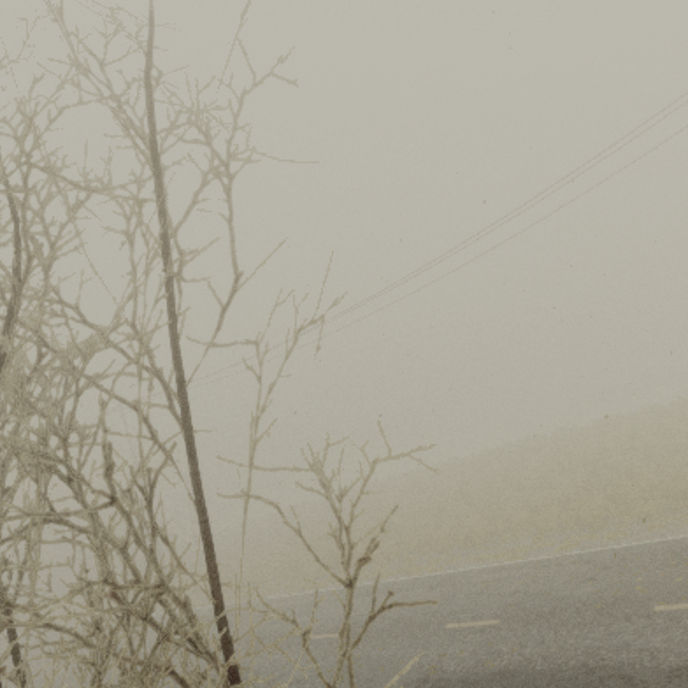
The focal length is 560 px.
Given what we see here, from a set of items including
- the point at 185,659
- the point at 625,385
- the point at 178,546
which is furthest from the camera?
the point at 178,546

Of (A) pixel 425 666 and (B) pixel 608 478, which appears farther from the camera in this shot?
(B) pixel 608 478

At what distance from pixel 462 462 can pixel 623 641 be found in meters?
28.5

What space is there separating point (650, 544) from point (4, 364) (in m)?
14.2

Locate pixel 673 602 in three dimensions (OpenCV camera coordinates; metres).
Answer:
(6.23, 4.82, 10.52)

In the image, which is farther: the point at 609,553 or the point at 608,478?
the point at 608,478

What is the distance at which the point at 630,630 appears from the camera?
33.7 feet

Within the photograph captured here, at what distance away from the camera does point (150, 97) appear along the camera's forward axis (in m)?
5.87

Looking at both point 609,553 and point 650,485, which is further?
point 650,485

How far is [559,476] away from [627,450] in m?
3.12

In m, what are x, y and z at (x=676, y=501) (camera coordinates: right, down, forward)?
(9.78, 4.55, 16.05)

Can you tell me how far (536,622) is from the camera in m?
12.1

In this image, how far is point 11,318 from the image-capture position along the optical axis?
5121 mm

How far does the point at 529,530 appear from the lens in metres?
19.1

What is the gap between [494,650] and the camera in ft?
38.7

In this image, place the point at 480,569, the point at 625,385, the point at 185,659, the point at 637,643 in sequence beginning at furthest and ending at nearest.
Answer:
the point at 625,385 > the point at 480,569 > the point at 637,643 > the point at 185,659
